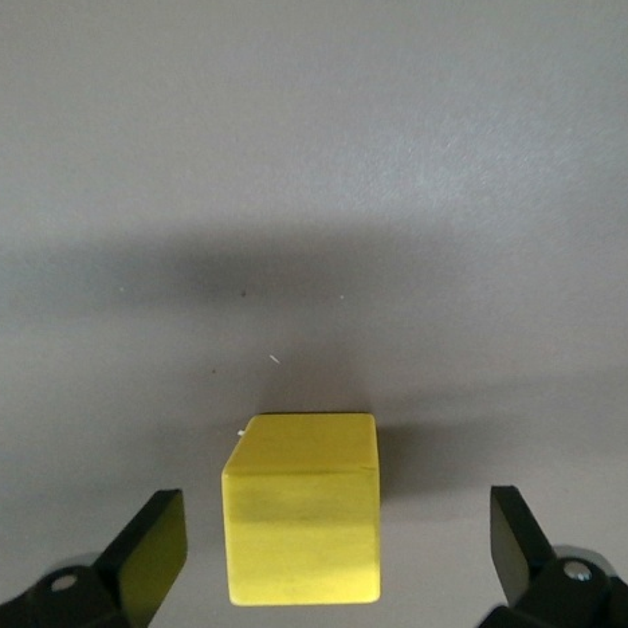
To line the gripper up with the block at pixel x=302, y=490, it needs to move 0.01 m left.
